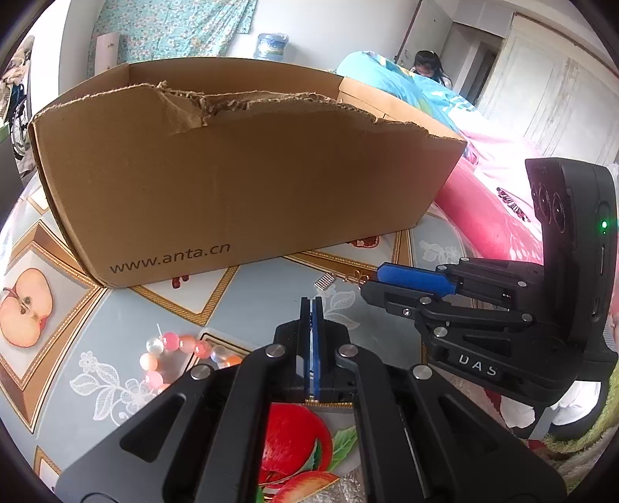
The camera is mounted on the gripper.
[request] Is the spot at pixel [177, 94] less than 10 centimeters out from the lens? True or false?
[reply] true
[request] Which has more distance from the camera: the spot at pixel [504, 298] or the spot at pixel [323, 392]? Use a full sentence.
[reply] As for the spot at pixel [323, 392] and the spot at pixel [504, 298], the farther away is the spot at pixel [504, 298].
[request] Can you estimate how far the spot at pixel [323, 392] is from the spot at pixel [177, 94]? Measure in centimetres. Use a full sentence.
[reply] In the real scene, the spot at pixel [177, 94] and the spot at pixel [323, 392] are separated by 11.3 centimeters, point to point.
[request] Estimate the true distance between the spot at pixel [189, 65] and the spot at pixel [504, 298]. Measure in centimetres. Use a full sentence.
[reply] As the crow flies, the spot at pixel [189, 65] to the spot at pixel [504, 298] is 37.3 centimeters.
